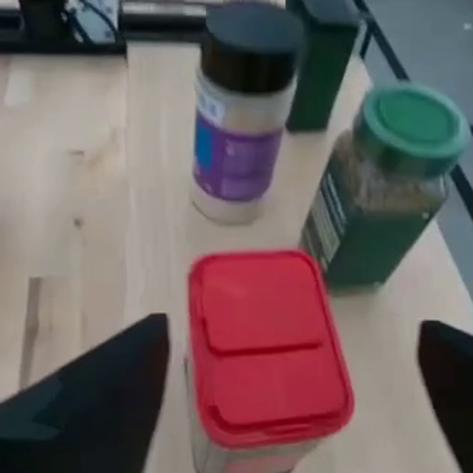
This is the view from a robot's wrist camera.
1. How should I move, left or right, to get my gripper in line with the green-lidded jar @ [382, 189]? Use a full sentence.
With respect to the fingers, the green-lidded jar @ [382, 189] is located on the right.
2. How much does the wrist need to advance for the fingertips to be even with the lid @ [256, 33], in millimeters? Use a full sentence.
Only counting the approach direction, the lid @ [256, 33] is forward of the fingertip plane by 117 mm.
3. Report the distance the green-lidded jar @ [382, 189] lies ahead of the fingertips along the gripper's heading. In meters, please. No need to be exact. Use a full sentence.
Measured along the approach axis, the fingertips are short of the green-lidded jar @ [382, 189] by 0.09 m.
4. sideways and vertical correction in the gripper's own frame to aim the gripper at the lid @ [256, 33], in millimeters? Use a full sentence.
In the gripper's frame, pointing the fingers straight at the lid @ [256, 33] calls for a shift of 9 mm to the left and 77 mm up.
